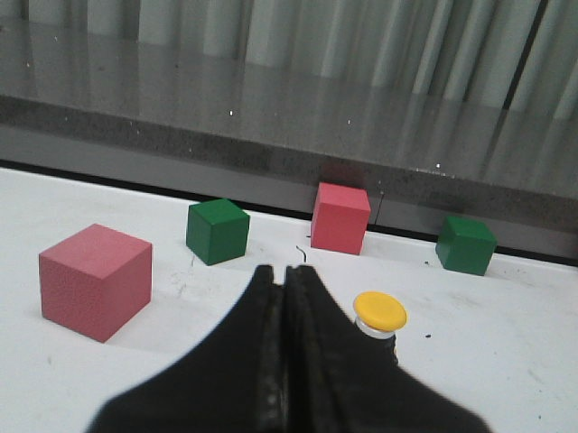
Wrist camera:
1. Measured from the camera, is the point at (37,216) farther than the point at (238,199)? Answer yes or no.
no
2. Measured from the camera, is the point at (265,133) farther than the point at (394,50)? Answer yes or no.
no
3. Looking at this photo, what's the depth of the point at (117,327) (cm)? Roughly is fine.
35 cm
